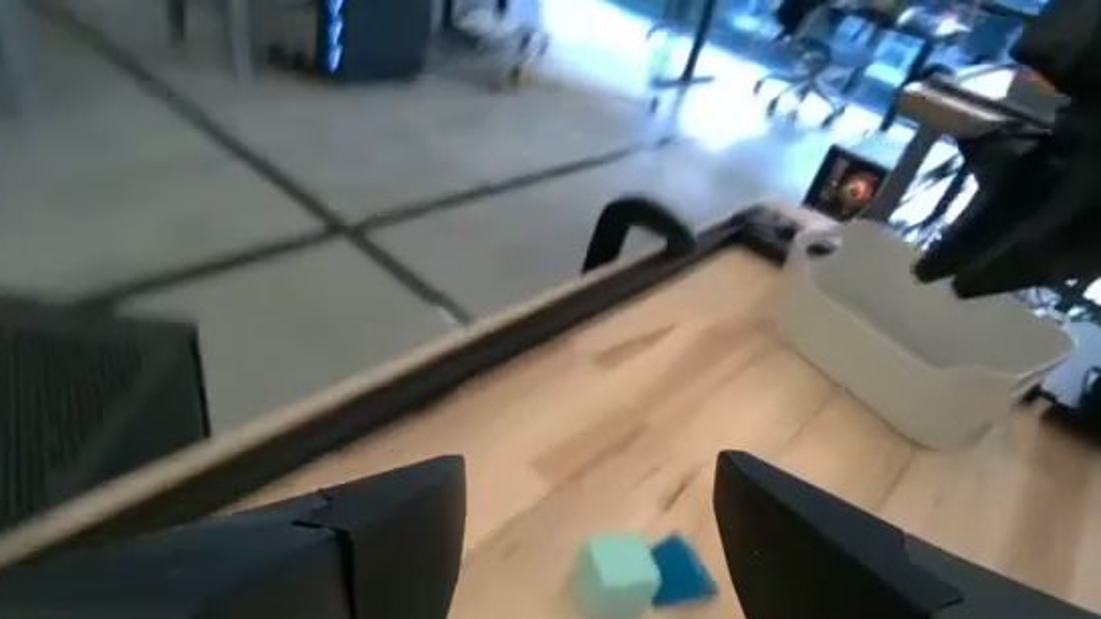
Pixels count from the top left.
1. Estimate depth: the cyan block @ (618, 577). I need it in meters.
0.309 m.
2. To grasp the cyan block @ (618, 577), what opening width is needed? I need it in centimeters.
4.1 cm.
